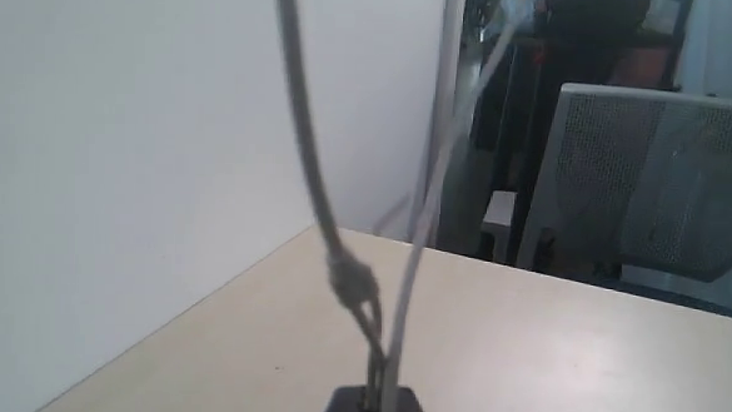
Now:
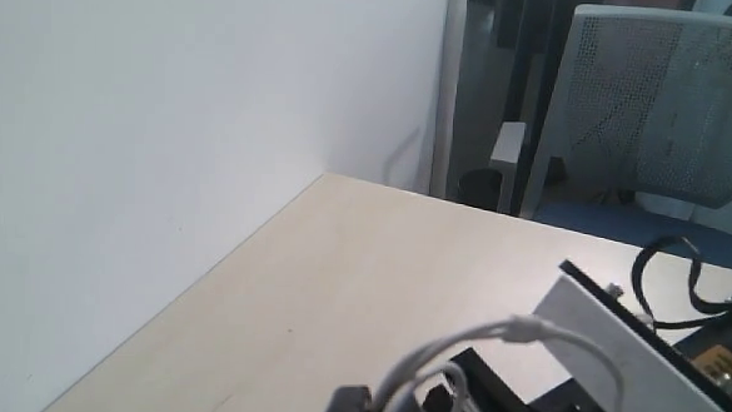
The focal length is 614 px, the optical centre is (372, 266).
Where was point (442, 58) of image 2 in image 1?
[431, 132]
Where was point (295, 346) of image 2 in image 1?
[284, 383]
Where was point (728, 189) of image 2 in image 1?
[717, 265]
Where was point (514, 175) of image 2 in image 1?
[507, 240]
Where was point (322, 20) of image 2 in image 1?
[321, 68]
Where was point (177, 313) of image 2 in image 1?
[152, 348]
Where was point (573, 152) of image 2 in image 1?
[562, 225]
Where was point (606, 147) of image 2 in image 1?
[594, 221]
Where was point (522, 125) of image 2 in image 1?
[512, 195]
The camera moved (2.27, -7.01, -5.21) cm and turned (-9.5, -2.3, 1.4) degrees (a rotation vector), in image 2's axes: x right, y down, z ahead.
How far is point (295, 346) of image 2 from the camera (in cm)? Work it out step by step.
Match in image 1: (284, 383)
Lens distortion: small
With the camera's turn undone = (284, 383) rotated by (9.5, 2.3, -1.4) degrees = (312, 281)
Parallax in y = 281 - 346 = -65 px
Pixels from centre = 281 - 266 = 15 px
Depth = (focal length · move down - pixels from centre · move ahead) / parallax = (614 · (-7.01) - 15 · (-5.21)) / (-65) = (-4304.14 - (-78.15)) / (-65) = -4225.99 / (-65) = 65.0 cm
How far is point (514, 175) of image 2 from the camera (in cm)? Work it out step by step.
Match in image 1: (507, 240)
Lens distortion: small
With the camera's turn undone = (507, 240) rotated by (9.5, 2.3, -1.4) degrees = (534, 132)
Parallax in y = 132 - 175 = -43 px
Pixels from centre = 132 - 266 = -134 px
Depth = (focal length · move down - pixels from centre · move ahead) / parallax = (614 · (-7.01) - (-134) · (-5.21)) / (-43) = (-4304.14 - 698.14) / (-43) = -5002.28 / (-43) = 116.3 cm
